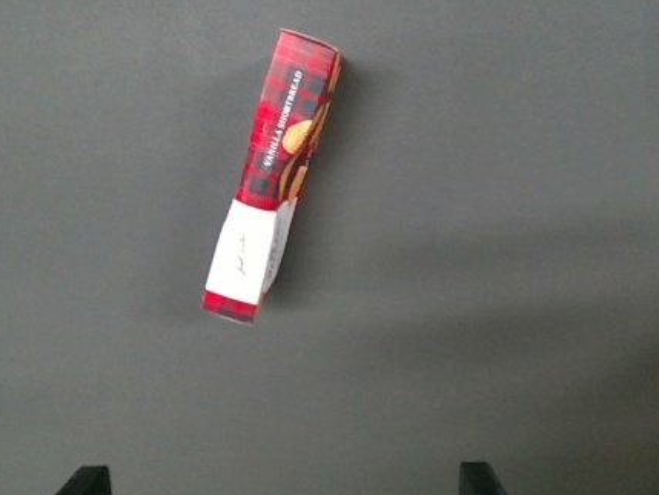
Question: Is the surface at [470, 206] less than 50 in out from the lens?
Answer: yes

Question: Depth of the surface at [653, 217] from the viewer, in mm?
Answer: 516

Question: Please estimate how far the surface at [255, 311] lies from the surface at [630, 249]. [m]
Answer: 0.331

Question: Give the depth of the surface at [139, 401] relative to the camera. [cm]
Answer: 57.7

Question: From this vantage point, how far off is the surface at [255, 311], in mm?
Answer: 454

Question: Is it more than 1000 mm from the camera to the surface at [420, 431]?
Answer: no

